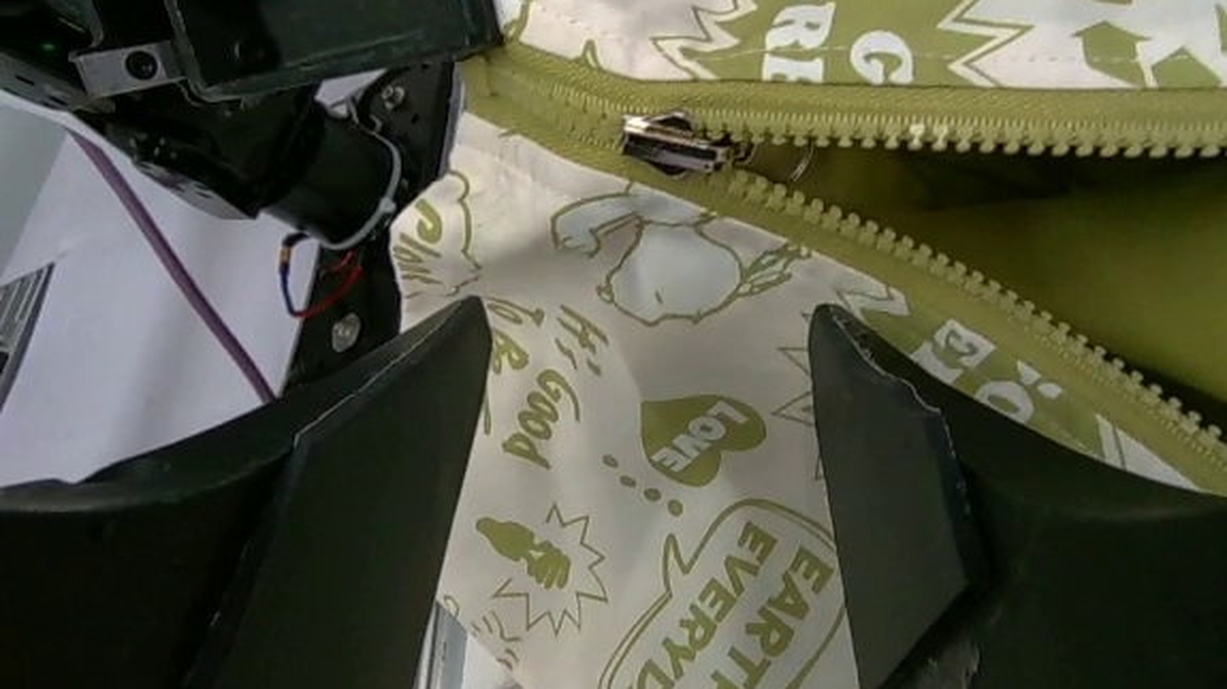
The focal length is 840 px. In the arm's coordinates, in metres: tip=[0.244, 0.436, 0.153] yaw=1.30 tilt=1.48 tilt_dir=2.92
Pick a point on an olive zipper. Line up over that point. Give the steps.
Olive zipper: at (1025, 120)
Where the gripper would land: (717, 372)
Gap right in the picture ≈ 0.070 m
Gap up in the picture ≈ 0.013 m
Picture right, in the arm's axes = (cos(yaw), sin(yaw)) = (cos(1.30), sin(1.30)) = (0.267, 0.964)
Picture up, in the arm's axes = (-sin(yaw), cos(yaw)) = (-0.964, 0.267)
Move = gap right × picture right + gap up × picture up = 0.070 × (0.267, 0.964) + 0.013 × (-0.964, 0.267) = (0.006, 0.071) m
New position = tip + move = (0.244, 0.436) + (0.006, 0.071) = (0.250, 0.507) m
Distance to move = √(0.006² + 0.071²) = 0.071 m
Lined up before the move (within 0.02 m)? 0.071 ≥ 0.02, so no
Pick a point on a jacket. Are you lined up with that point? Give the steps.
Jacket: at (705, 559)
Where the gripper would land: (717, 372)
Gap right in the picture ≈ -0.022 m
Gap up in the picture ≈ -0.028 m
Picture right, in the arm's axes = (cos(yaw), sin(yaw)) = (cos(1.30), sin(1.30)) = (0.267, 0.964)
Picture up, in the arm's axes = (-sin(yaw), cos(yaw)) = (-0.964, 0.267)
Move = gap right × picture right + gap up × picture up = -0.022 × (0.267, 0.964) + (-0.028) × (-0.964, 0.267) = (0.021, -0.029) m
New position = tip + move = (0.244, 0.436) + (0.021, -0.029) = (0.265, 0.407) m
Distance to move = √(0.021² + (-0.029)²) = 0.036 m
Lined up (within 0.02 m)? 0.036 ≥ 0.02, so no
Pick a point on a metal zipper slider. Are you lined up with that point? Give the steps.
Metal zipper slider: at (679, 141)
Where the gripper would land: (717, 372)
Gap right in the picture ≈ 0.019 m (measured parallel to the ground, though from here the point appears left of the landing spot)
Gap up in the picture ≈ 0.019 m
Picture right, in the arm's axes = (cos(yaw), sin(yaw)) = (cos(1.30), sin(1.30)) = (0.267, 0.964)
Picture up, in the arm's axes = (-sin(yaw), cos(yaw)) = (-0.964, 0.267)
Move = gap right × picture right + gap up × picture up = 0.019 × (0.267, 0.964) + 0.019 × (-0.964, 0.267) = (-0.013, 0.023) m
New position = tip + move = (0.244, 0.436) + (-0.013, 0.023) = (0.231, 0.459) m
Distance to move = √((-0.013)² + 0.023²) = 0.026 m
Lined up (within 0.02 m)? 0.026 ≥ 0.02, so no
